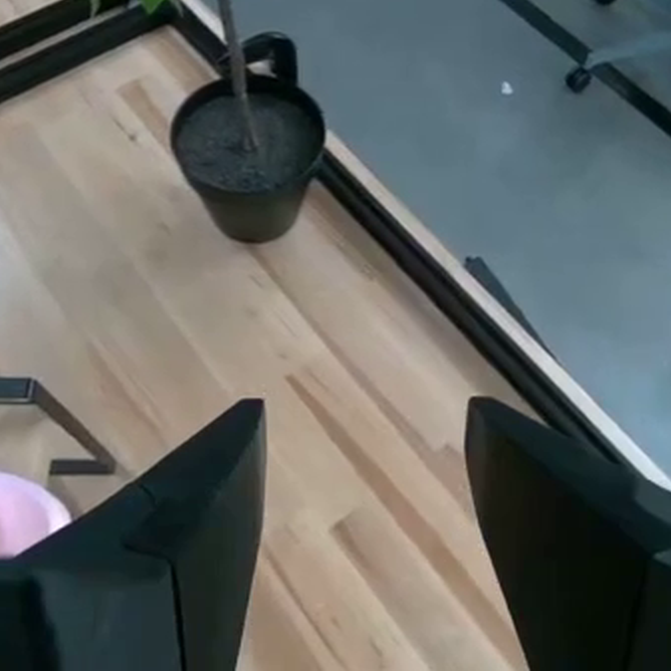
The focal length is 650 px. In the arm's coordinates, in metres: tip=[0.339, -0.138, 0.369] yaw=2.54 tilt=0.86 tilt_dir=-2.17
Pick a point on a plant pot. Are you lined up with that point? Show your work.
Plant pot: at (243, 160)
Going straight down, the gripper lands at: (328, 606)
Error right in the picture ≈ -0.065 m
Error up in the picture ≈ 0.312 m
Picture right, in the arm's axes = (cos(yaw), sin(yaw)) = (cos(2.54), sin(2.54)) = (-0.824, 0.566)
Picture up, in the arm's axes = (-sin(yaw), cos(yaw)) = (-0.566, -0.824)
Move = error right × picture right + error up × picture up = -0.065 × (-0.824, 0.566) + 0.312 × (-0.566, -0.824) = (-0.123, -0.294) m
Target = tip + move = (0.339, -0.138) + (-0.123, -0.294) = (0.216, -0.432) m
Length of the move = √((-0.123)² + (-0.294)²) = 0.319 m
Lined up (within 0.02 m)? 0.319 ≥ 0.02, so no
